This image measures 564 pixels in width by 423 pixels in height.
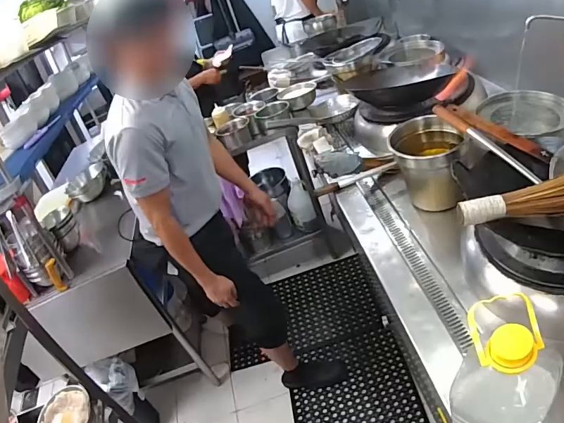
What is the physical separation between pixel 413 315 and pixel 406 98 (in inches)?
35.56

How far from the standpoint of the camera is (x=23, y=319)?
72.2 centimetres

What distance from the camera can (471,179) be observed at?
0.923 meters

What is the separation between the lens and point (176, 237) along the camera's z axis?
1225mm

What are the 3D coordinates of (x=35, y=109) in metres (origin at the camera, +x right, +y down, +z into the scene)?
(-1.113, -0.468, 1.682)

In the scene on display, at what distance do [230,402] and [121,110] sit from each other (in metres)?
1.347

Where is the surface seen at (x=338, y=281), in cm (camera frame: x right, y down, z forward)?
(27.8, 34.4, 211.1)

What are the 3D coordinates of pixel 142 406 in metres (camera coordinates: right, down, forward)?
(-0.643, 0.827, 1.712)

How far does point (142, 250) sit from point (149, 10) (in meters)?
0.872

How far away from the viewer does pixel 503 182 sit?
101.3 cm

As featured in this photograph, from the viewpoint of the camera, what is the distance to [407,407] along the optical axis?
4.987 feet

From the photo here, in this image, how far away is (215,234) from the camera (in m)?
1.480

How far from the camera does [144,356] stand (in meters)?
1.955

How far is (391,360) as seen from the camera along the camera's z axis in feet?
5.608

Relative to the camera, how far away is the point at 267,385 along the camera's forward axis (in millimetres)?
1806
